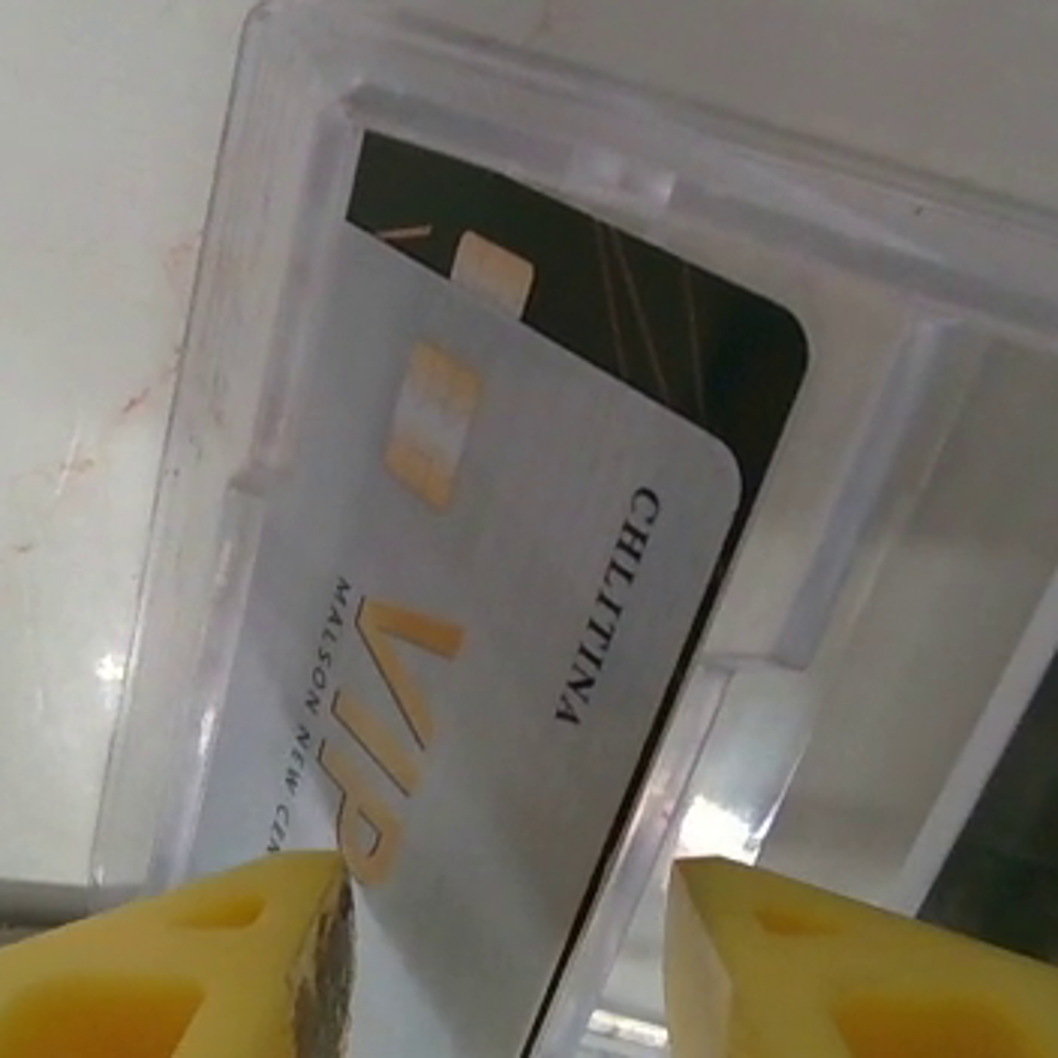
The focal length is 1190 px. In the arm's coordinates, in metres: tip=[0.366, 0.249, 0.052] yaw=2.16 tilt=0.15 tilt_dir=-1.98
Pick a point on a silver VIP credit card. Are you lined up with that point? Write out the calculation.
Silver VIP credit card: at (500, 638)
Spot straight below the gripper: (510, 909)
Gap right in the picture ≈ -0.001 m
Gap up in the picture ≈ 0.024 m
Picture right, in the arm's axes = (cos(yaw), sin(yaw)) = (cos(2.16), sin(2.16)) = (-0.556, 0.831)
Picture up, in the arm's axes = (-sin(yaw), cos(yaw)) = (-0.831, -0.556)
Move = gap right · picture right + gap up · picture up = -0.001 · (-0.556, 0.831) + 0.024 · (-0.831, -0.556) = (-0.019, -0.014) m
New position = tip + move = (0.366, 0.249) + (-0.019, -0.014) = (0.347, 0.235) m
Length of the move = √((-0.019)² + (-0.014)²) = 0.024 m
Lined up (within 0.02 m)? 0.024 ≥ 0.02, so no
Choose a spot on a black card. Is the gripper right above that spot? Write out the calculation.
Black card: at (695, 353)
Spot straight below the gripper: (510, 909)
Gap right in the picture ≈ 0.012 m
Gap up in the picture ≈ 0.046 m
Picture right, in the arm's axes = (cos(yaw), sin(yaw)) = (cos(2.16), sin(2.16)) = (-0.556, 0.831)
Picture up, in the arm's axes = (-sin(yaw), cos(yaw)) = (-0.831, -0.556)
Move = gap right · picture right + gap up · picture up = 0.012 · (-0.556, 0.831) + 0.046 · (-0.831, -0.556) = (-0.045, -0.016) m
New position = tip + move = (0.366, 0.249) + (-0.045, -0.016) = (0.321, 0.233) m
Length of the move = √((-0.045)² + (-0.016)²) = 0.048 m
Lined up (within 0.02 m)? 0.048 ≥ 0.02, so no
